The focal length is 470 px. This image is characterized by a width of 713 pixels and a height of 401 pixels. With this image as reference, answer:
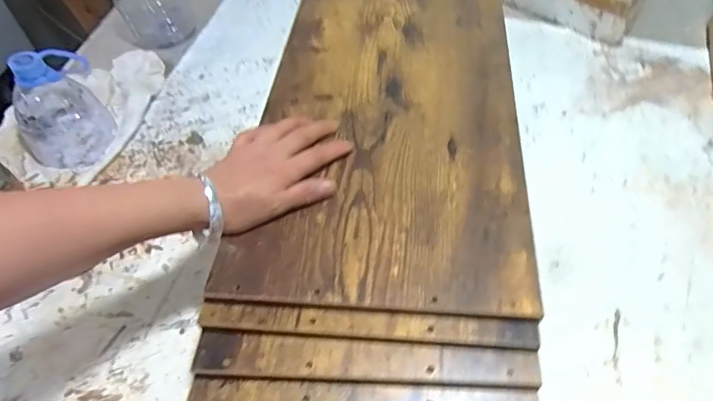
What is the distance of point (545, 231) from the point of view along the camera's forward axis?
1.839ft

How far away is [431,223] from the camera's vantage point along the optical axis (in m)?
0.43

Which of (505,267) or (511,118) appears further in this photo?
(511,118)

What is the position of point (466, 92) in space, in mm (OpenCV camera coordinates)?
(128, -124, 538)

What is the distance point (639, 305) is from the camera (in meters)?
0.49

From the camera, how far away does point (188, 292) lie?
53.4 cm

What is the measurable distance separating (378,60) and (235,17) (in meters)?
0.39

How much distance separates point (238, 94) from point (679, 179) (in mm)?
652

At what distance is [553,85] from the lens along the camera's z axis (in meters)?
0.74

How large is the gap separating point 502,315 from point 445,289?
5.0 centimetres

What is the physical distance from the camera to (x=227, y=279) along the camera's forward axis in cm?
39.7

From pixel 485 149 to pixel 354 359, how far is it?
24.8 cm

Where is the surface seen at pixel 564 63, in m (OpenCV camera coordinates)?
(0.352, -0.232, 0.775)

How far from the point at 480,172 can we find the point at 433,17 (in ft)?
0.94

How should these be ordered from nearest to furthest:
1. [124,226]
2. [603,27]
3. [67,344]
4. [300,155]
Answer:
[124,226] → [300,155] → [67,344] → [603,27]

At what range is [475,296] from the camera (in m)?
0.38

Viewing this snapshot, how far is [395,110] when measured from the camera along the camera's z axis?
0.53 metres

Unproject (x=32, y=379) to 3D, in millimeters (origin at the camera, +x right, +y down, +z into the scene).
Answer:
(-303, 172, 487)

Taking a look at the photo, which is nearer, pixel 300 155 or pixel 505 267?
pixel 505 267

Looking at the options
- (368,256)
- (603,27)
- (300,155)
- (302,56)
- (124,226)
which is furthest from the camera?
(603,27)

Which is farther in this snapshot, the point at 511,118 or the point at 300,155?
the point at 511,118

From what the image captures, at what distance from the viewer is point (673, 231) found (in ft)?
1.83

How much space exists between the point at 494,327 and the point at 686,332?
0.27m
